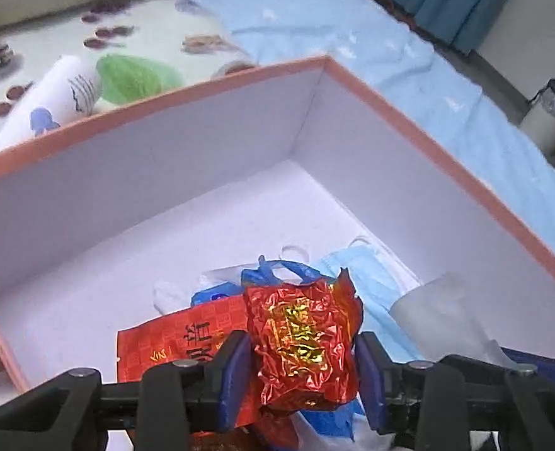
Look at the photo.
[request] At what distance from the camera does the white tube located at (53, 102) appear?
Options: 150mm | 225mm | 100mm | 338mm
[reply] 338mm
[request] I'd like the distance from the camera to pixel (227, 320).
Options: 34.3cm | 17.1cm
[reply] 17.1cm
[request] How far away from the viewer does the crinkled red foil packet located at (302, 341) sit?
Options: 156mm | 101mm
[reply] 156mm
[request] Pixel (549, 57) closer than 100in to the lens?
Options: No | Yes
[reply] Yes
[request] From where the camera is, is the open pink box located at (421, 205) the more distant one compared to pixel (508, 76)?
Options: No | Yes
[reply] No
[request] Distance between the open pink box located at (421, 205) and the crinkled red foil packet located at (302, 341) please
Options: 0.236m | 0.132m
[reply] 0.236m
